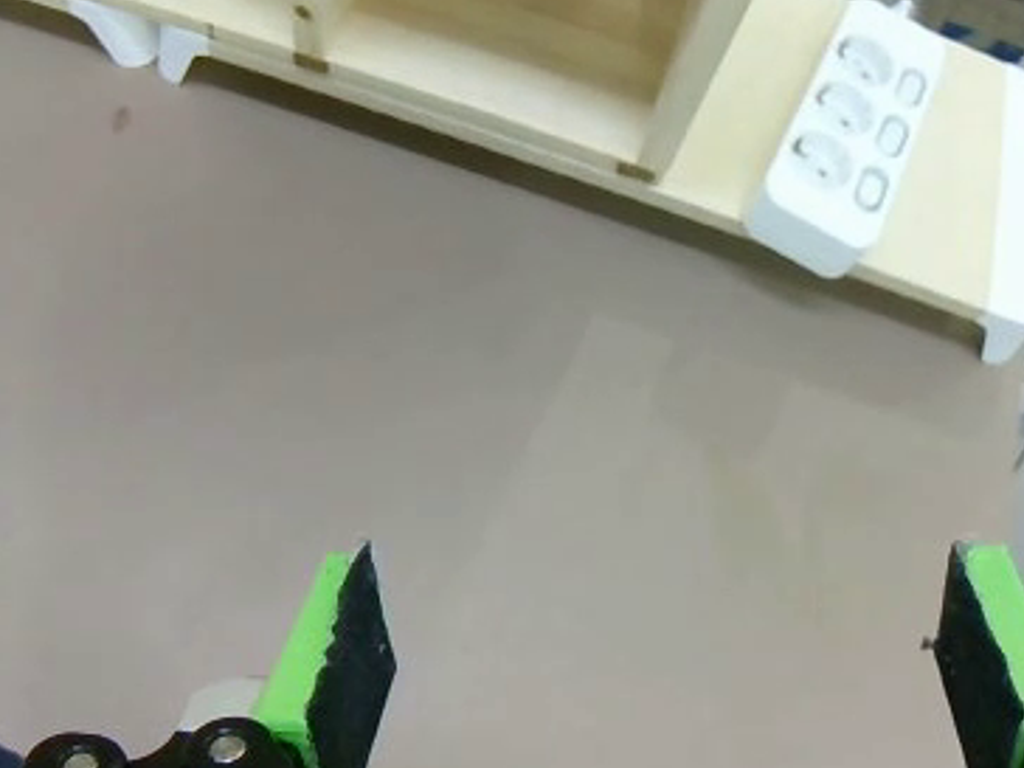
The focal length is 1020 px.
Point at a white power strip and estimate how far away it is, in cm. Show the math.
Position in the image: (820, 212)
Endpoints: (799, 109), (908, 161)
Apparent span = √((908 − 799)² + (161 − 109)²) = 121 px
True span ≈ 6.9 cm
Depth = focal length × true span / apparent span = 1020 × 6.9 / 121 = 58.2 cm
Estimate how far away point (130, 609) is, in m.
0.457
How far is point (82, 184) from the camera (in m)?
0.539
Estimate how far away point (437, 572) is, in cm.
50.3
